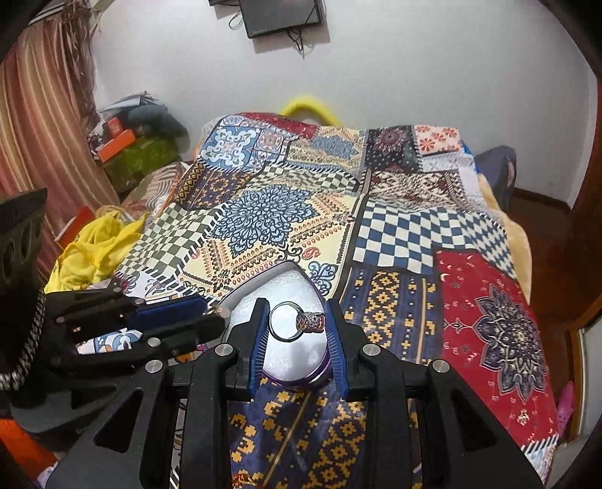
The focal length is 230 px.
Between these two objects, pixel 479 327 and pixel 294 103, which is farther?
pixel 294 103

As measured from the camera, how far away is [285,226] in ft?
0.840

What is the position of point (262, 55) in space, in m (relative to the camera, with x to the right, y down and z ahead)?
(-0.172, -1.064, 0.945)

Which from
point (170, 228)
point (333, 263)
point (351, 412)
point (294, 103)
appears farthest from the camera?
point (294, 103)

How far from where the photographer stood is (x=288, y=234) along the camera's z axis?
9.71 inches

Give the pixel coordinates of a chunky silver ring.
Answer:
(297,324)

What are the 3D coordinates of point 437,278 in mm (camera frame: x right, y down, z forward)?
(133, 27, 184)

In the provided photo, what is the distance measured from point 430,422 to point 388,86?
1316mm

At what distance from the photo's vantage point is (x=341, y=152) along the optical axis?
0.547 meters

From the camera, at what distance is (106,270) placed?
44.0cm

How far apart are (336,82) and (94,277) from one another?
132.6cm

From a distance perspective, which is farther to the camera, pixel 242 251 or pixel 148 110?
pixel 148 110

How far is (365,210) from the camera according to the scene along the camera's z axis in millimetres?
259

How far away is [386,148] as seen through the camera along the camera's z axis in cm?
51.8

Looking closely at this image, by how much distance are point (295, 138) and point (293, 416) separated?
0.581 m

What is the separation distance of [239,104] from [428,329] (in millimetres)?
1489

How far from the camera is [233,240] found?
0.877ft

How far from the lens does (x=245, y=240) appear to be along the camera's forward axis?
0.261 m
